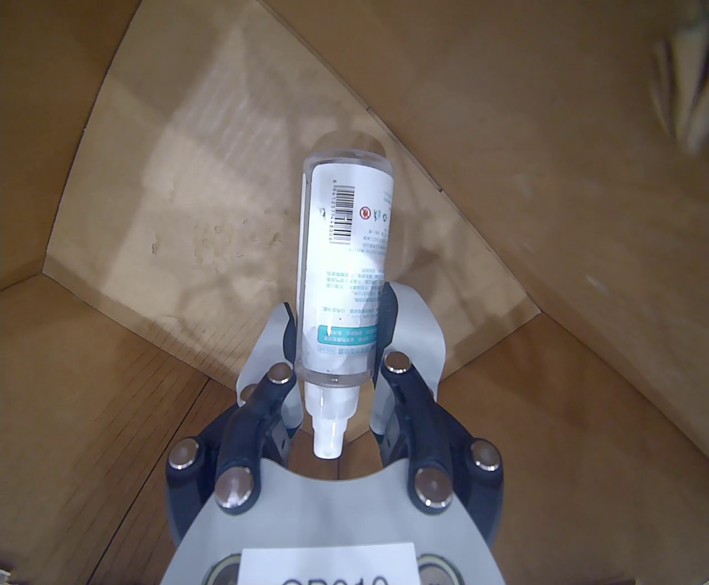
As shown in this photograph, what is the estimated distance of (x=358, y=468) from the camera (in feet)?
0.74

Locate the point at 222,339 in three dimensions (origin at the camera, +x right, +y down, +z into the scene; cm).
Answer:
(-9.9, 3.9, 20.2)

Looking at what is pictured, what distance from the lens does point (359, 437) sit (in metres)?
0.25

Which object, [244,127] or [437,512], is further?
[244,127]

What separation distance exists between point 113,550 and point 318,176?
195mm

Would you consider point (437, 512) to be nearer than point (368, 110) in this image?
Yes

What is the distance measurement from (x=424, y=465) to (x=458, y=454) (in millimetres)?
13

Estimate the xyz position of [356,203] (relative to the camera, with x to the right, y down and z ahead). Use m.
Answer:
(0.001, -0.030, 0.094)

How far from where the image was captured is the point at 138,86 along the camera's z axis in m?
0.13

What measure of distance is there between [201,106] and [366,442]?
0.27m

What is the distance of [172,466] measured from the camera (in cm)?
6.3

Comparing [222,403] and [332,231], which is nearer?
[332,231]

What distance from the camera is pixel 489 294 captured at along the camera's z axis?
0.18 m

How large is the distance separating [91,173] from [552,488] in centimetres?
30.4

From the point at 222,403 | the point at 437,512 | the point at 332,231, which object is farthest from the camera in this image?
the point at 222,403

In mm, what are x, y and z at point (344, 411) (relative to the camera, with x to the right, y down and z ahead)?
(-4, 54, 118)

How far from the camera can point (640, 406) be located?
11.8 centimetres

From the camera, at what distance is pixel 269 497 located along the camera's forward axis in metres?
0.06

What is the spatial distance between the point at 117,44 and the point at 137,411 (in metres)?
0.21

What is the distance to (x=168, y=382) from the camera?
0.627ft

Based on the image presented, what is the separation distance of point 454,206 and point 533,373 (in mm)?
118

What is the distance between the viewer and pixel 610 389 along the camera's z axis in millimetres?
133

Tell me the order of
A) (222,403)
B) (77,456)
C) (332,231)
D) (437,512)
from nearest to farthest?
1. (437,512)
2. (332,231)
3. (77,456)
4. (222,403)
